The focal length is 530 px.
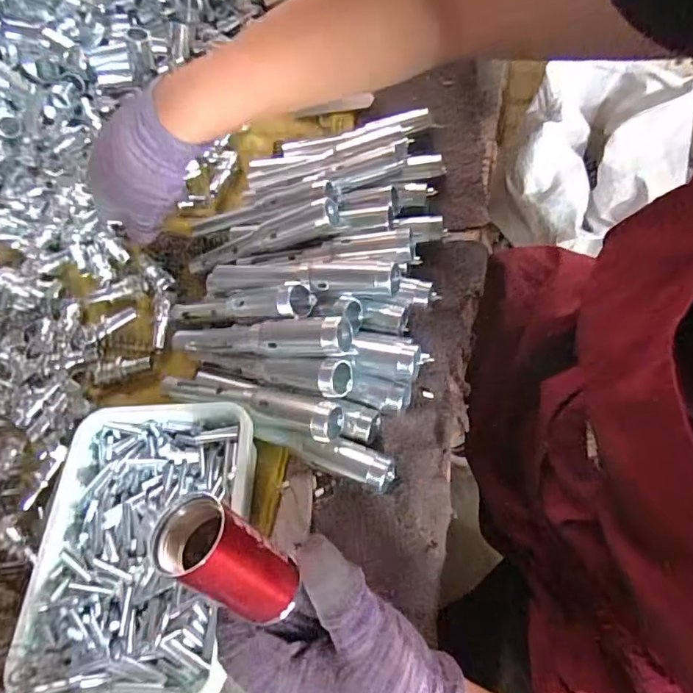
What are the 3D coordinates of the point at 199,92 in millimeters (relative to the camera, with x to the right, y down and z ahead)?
(-95, -165, 342)

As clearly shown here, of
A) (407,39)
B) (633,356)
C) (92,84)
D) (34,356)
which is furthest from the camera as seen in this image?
(92,84)

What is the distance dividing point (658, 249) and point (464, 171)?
0.918 feet

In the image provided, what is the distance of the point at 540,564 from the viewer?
0.445 meters

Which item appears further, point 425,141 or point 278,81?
point 425,141

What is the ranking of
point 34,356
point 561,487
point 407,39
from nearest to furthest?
point 407,39, point 561,487, point 34,356

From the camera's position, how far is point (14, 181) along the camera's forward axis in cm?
51.3

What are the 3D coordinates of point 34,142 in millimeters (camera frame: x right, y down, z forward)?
(-313, -205, 535)

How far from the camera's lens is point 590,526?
368 mm

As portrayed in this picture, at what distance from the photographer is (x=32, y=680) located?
284mm

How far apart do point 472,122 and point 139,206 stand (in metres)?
0.309

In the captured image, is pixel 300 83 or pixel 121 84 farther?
pixel 121 84

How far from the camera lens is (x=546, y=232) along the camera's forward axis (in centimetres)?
90.1

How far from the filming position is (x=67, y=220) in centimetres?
47.9

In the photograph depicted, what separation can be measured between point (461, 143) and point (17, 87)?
1.453 feet

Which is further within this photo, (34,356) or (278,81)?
(34,356)

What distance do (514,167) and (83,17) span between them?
68.5 cm

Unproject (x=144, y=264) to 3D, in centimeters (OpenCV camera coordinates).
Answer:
(-17.8, -7.2, 46.6)

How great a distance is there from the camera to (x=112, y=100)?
1.842 ft

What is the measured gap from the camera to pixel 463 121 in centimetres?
49.4

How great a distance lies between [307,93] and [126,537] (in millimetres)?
319

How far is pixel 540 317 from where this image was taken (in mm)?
493

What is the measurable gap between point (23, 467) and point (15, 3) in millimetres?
470
